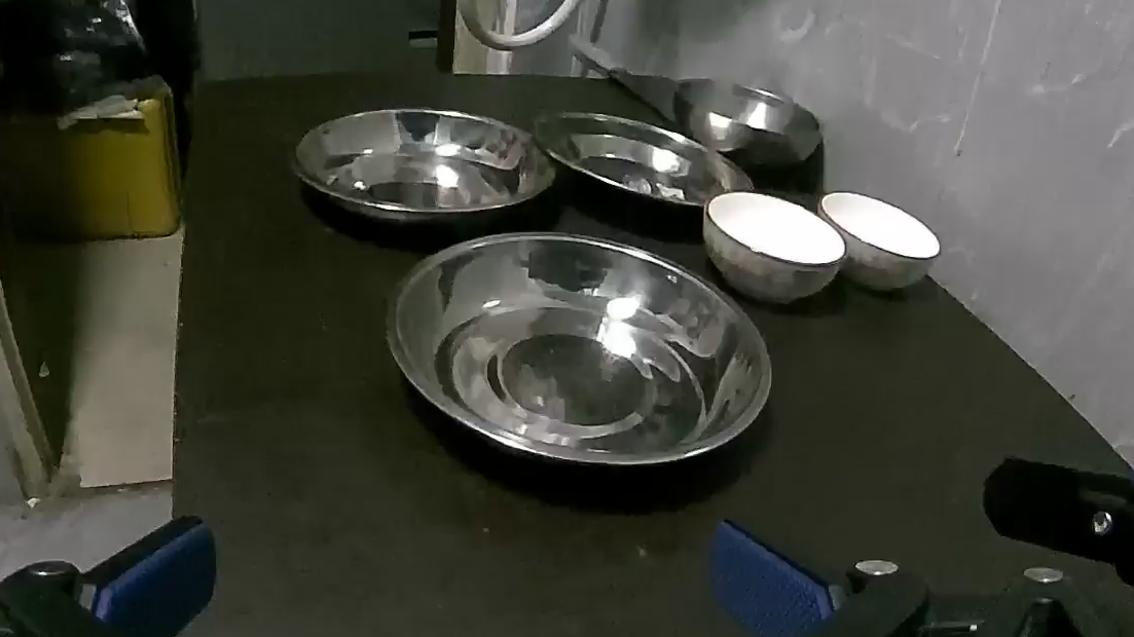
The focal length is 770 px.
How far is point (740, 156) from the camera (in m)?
0.54
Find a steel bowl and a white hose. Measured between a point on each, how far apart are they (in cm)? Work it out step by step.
Steel bowl: at (565, 346), depth ≈ 35.1 cm
White hose: at (554, 22), depth ≈ 86.9 cm
Difference across the image ≈ 39.0 cm
Depth difference = 86.9 − 35.1 = 51.8 cm
Distance = √(difference across the image² + depth difference²) = √(39.0² + 51.8²) = 64.8 cm
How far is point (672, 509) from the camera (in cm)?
28.4
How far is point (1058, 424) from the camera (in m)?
0.34
